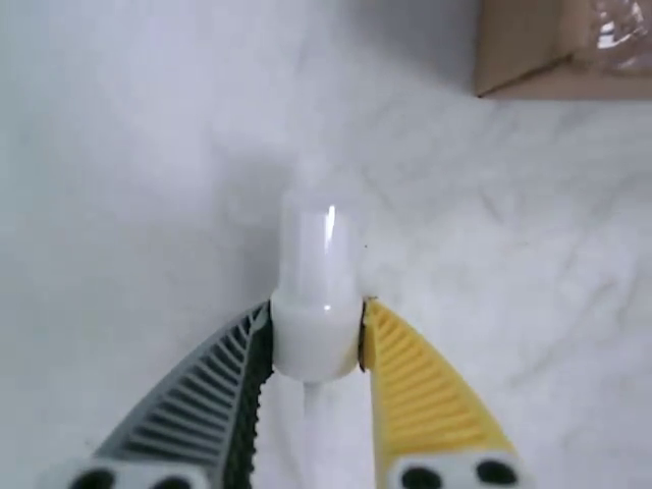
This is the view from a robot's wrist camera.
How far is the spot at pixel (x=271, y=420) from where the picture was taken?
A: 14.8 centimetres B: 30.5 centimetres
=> A: 14.8 centimetres
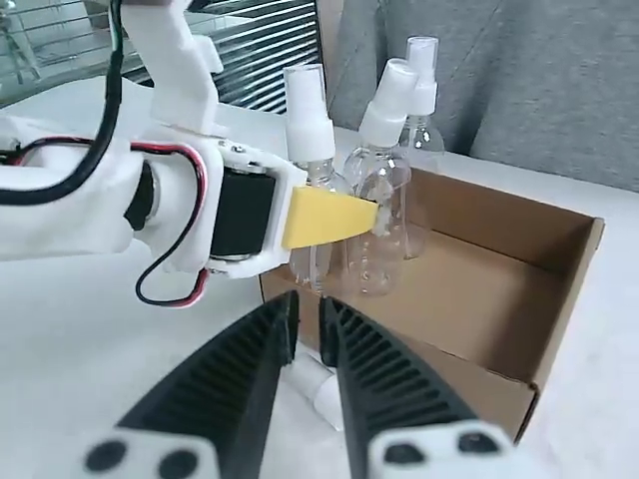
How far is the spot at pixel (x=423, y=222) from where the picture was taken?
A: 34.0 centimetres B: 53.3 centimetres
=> A: 34.0 centimetres
